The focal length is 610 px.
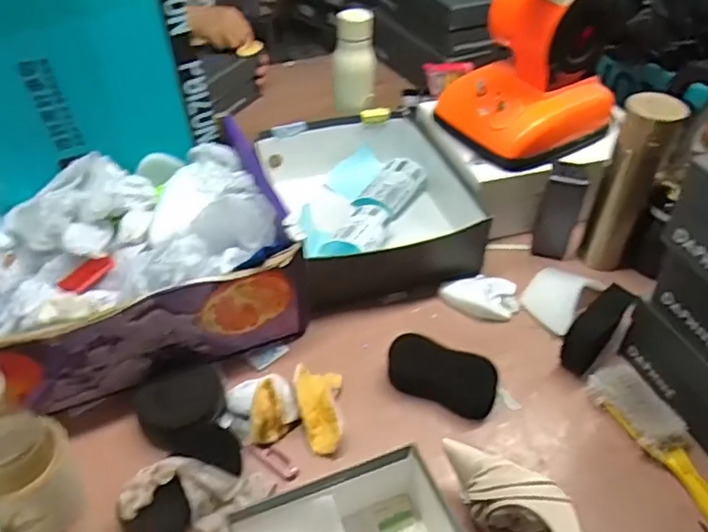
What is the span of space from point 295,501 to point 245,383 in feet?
0.60

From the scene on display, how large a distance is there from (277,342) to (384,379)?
140 mm

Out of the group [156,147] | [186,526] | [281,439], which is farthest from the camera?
[156,147]

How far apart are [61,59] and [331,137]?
15.61 inches

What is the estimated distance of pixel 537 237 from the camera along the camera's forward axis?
2.788 ft

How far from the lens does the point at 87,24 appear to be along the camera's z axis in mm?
691

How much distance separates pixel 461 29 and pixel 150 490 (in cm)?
89.5

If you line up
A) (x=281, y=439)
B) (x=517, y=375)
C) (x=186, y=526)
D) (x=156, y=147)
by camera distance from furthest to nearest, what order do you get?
1. (x=156, y=147)
2. (x=517, y=375)
3. (x=281, y=439)
4. (x=186, y=526)

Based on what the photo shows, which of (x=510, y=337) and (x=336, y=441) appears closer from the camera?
(x=336, y=441)

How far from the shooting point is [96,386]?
650mm

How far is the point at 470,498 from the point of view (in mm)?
548

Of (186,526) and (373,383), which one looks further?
(373,383)

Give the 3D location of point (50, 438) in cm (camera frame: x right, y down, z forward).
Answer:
(-27.6, 15.7, 55.3)

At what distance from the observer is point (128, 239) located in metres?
0.73

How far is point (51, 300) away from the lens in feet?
2.04

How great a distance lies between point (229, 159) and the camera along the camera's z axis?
2.646ft

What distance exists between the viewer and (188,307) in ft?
2.08

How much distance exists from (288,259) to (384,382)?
0.18 metres

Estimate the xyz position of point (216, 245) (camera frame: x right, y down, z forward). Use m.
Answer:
(-0.155, -0.023, 0.685)

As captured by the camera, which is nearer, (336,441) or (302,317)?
(336,441)

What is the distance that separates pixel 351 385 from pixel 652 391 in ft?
1.10

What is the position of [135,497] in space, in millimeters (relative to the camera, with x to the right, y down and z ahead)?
(-200, 212, 556)

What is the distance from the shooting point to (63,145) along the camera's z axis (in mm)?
759
